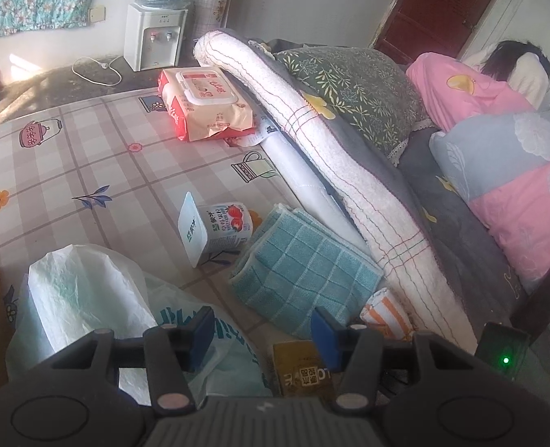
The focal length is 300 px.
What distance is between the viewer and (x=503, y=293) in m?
0.410

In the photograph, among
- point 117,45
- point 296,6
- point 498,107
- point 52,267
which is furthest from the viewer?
point 296,6

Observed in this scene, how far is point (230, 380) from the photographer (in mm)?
180

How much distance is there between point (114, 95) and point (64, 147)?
0.500 ft

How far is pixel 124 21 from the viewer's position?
128.3 cm

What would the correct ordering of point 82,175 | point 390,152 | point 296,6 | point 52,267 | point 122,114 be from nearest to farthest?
point 52,267, point 82,175, point 122,114, point 390,152, point 296,6

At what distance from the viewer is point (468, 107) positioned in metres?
0.534

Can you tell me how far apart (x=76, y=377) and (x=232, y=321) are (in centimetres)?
22.8

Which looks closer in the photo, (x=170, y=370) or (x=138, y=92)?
(x=170, y=370)

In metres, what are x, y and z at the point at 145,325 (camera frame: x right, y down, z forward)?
(-0.082, 0.064, 0.171)

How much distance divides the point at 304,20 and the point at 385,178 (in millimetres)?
2124

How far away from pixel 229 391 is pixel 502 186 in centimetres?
53.7

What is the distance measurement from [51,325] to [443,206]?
573mm

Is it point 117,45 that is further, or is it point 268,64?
point 117,45

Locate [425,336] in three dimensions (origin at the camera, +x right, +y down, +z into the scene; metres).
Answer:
(0.050, 0.036, 0.085)

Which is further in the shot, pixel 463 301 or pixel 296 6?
pixel 296 6

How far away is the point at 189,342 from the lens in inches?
3.76

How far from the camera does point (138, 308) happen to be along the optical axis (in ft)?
0.577

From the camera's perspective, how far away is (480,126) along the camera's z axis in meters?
0.455

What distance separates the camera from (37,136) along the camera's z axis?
35.0 cm

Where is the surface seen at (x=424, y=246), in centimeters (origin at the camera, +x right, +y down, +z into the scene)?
(19.0, 2.7, 35.1)

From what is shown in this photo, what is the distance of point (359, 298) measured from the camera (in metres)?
0.333

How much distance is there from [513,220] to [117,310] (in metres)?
0.592
